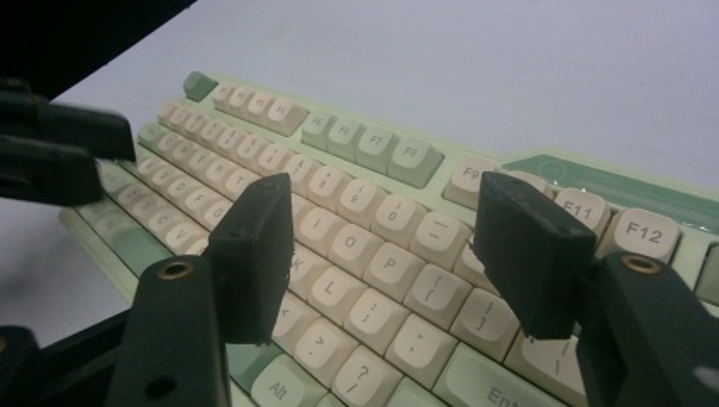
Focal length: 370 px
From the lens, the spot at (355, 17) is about 327 millimeters away.
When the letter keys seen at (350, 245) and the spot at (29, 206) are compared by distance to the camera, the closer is the letter keys seen at (350, 245).
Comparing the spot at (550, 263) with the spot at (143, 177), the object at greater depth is the spot at (143, 177).
